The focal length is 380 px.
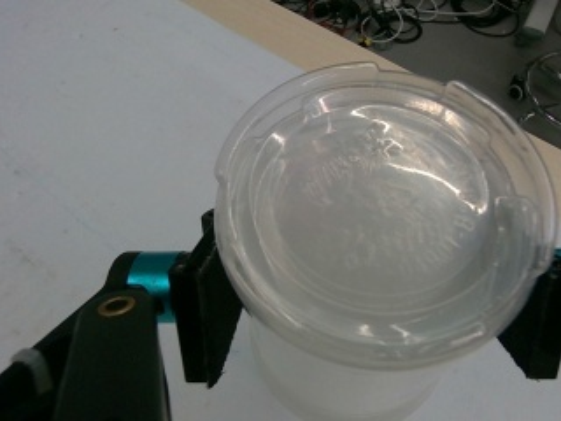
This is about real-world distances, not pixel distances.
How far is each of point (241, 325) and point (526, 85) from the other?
1161mm

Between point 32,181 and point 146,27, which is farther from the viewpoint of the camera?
point 146,27

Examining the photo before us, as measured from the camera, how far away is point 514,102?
1.101 meters

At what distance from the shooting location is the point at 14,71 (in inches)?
13.87

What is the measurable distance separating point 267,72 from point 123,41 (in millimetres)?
142

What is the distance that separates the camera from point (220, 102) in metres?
0.312

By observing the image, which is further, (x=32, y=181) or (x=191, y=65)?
(x=191, y=65)

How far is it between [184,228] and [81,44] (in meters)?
0.224

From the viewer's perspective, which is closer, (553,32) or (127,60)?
(127,60)

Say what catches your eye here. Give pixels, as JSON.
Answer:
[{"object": "clear lid", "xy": [386, 206]}, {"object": "clear plastic cup", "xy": [383, 237]}]

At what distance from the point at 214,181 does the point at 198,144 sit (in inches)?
1.44

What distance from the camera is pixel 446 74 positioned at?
47.05 inches

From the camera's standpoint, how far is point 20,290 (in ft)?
0.831

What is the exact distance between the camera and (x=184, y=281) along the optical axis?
0.250 ft

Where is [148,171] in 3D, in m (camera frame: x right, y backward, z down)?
(-0.095, -0.287, -0.029)

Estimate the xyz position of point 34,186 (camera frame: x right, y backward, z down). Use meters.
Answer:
(-0.176, -0.290, -0.017)

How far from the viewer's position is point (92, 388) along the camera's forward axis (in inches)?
1.95

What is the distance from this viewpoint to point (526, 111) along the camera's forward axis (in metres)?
1.060
